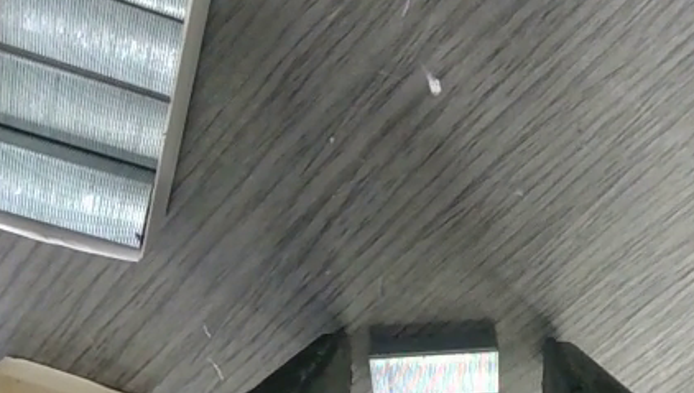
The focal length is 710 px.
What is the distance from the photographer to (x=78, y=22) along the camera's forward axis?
0.114 meters

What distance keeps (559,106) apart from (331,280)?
0.056 m

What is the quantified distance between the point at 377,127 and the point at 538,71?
0.096 feet

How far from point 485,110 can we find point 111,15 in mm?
60

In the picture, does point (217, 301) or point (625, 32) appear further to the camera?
point (217, 301)

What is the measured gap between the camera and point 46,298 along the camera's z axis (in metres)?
0.150

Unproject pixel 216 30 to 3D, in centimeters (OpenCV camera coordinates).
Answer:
(-2.0, -2.6, 12.1)

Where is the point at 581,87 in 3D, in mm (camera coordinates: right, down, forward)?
(40, -19, 119)

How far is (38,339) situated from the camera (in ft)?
0.510

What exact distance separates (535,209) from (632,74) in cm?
3.0

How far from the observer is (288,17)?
119 millimetres

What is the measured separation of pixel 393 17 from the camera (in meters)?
0.117

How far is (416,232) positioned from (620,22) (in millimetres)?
52

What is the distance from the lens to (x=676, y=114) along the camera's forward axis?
0.119 metres

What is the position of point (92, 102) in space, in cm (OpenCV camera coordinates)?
(-3.9, -1.4, 12.0)

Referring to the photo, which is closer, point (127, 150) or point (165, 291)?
point (127, 150)

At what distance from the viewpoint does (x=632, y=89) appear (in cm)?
11.8

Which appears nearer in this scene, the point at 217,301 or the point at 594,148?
the point at 594,148

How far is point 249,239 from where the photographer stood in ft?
0.456

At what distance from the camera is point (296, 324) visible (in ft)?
0.486

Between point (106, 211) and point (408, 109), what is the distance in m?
0.053
